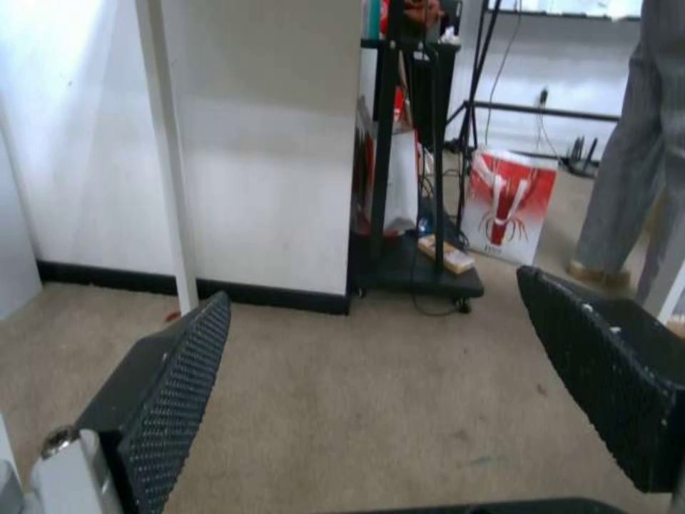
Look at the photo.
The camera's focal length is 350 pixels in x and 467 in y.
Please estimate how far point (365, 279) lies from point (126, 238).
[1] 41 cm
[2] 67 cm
2
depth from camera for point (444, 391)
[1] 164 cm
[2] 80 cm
2
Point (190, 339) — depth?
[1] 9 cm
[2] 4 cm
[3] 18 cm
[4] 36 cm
1
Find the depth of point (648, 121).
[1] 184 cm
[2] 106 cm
2
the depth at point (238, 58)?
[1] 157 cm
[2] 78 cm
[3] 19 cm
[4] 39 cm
2
